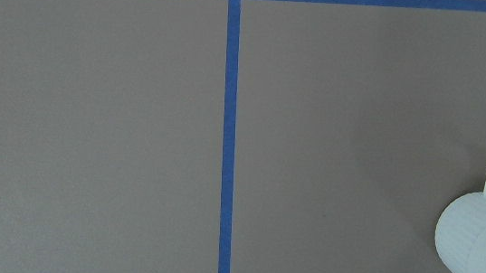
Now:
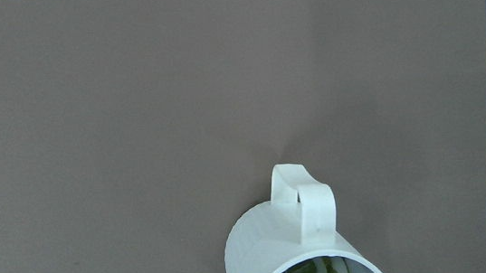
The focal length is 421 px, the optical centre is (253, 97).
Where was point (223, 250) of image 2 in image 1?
[434, 225]
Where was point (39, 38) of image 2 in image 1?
[326, 38]
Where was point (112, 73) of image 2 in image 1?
[375, 72]
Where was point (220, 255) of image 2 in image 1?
[430, 228]
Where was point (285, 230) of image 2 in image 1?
out of view
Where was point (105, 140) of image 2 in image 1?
[360, 123]
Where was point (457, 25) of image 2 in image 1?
out of view
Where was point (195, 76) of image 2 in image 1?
[436, 83]
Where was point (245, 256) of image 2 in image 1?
out of view
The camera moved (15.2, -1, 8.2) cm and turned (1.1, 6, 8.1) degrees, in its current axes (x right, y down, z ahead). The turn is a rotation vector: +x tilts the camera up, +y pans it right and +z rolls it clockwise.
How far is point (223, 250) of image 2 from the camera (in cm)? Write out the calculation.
In image 1: (434, 225)
Lens distortion: small
Corrected for the turn = (434, 225) rotated by (-1.1, -6, -8.1) degrees = (401, 206)
Shift in x = 401 - 223 = 178 px
Pixels from centre = 401 - 253 = 148 px
Depth = (focal length · move right - pixels from centre · move ahead) / shift = (421 · 15.2 - 148 · 8.2) / 178 = (6399.2 - 1213.6) / 178 = 5185.6 / 178 = 29.1 cm
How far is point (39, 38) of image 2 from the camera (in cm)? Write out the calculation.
In image 1: (326, 38)
Lens distortion: small
Corrected for the turn = (326, 38) rotated by (-1.1, -6, -8.1) degrees = (273, 40)
Shift in x = 273 - 39 = 234 px
Pixels from centre = 273 - 253 = 20 px
Depth = (focal length · move right - pixels from centre · move ahead) / shift = (421 · 15.2 - 20 · 8.2) / 234 = (6399.2 - 164) / 234 = 6235.2 / 234 = 26.6 cm
